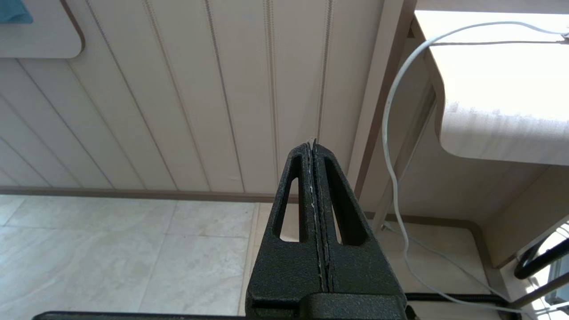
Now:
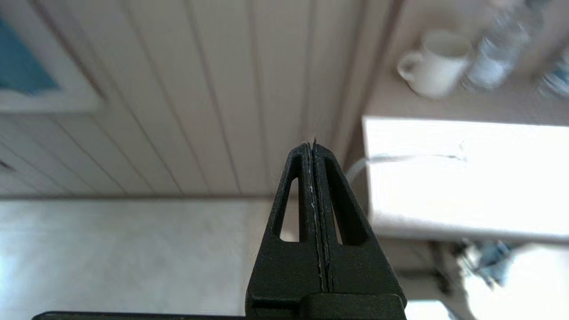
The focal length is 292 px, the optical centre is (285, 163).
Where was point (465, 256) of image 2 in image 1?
[535, 282]
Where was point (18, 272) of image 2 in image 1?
out of view
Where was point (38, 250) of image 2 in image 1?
[1, 249]
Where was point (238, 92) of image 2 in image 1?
[244, 30]
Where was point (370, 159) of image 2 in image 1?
[430, 45]
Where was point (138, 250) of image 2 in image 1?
[118, 252]
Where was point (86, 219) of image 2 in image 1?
[64, 216]
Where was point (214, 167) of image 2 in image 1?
[215, 150]
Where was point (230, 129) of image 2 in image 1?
[234, 90]
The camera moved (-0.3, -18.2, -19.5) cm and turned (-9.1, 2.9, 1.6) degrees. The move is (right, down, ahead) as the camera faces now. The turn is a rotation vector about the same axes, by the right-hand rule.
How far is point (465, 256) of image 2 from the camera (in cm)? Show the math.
In image 1: (535, 282)
Lens distortion: small
With the camera's turn undone = (535, 282) rotated by (9.1, -2.9, -1.6) degrees = (502, 221)
Parallax in x = 502 - 465 = 37 px
Pixels from centre = 502 - 285 = 217 px
Depth = (focal length * move right - pixels from centre * move ahead) / parallax = (292 * (-0.3) - 217 * (-19.5)) / 37 = (-87.6 - (-4231.5)) / 37 = 4143.9 / 37 = 112.0 cm
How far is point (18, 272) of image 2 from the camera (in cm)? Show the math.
In image 1: out of view, so can't triangulate
Depth by eye ≈ 109.8 cm
